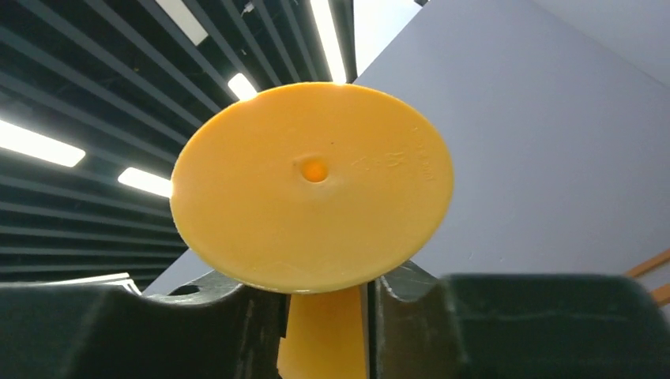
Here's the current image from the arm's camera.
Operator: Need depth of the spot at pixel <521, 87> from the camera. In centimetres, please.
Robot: 65.6 centimetres.
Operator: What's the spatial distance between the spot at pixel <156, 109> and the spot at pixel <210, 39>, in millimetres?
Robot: 671 millimetres.
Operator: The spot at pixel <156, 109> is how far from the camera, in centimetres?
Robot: 258.0 centimetres.
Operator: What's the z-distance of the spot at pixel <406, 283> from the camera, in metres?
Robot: 0.082 metres.
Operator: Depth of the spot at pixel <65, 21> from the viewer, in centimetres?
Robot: 179.2 centimetres.
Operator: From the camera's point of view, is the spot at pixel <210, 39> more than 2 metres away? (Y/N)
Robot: Y.
